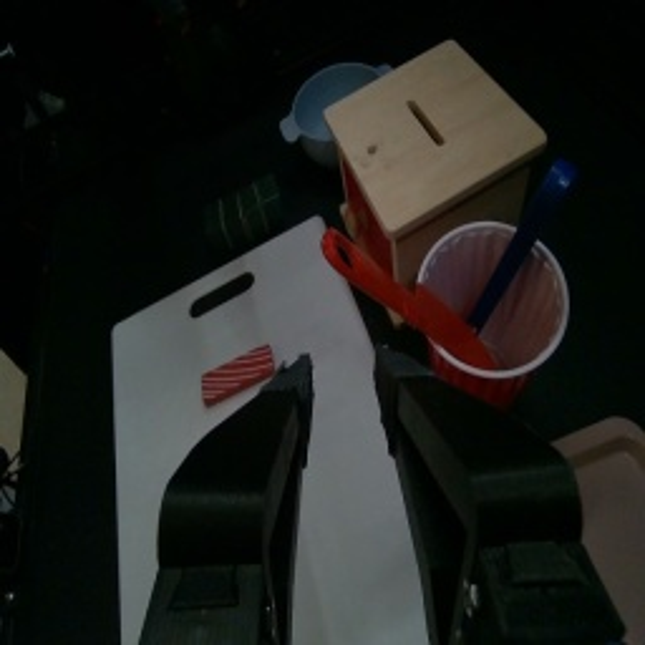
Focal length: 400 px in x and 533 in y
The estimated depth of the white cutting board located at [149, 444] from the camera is 384 millimetres.
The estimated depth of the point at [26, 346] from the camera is 497 millimetres.
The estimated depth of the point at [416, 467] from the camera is 115 millimetres.
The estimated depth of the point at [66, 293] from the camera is 512 millimetres.
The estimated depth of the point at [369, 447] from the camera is 339 millimetres.
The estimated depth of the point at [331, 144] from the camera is 446 millimetres.
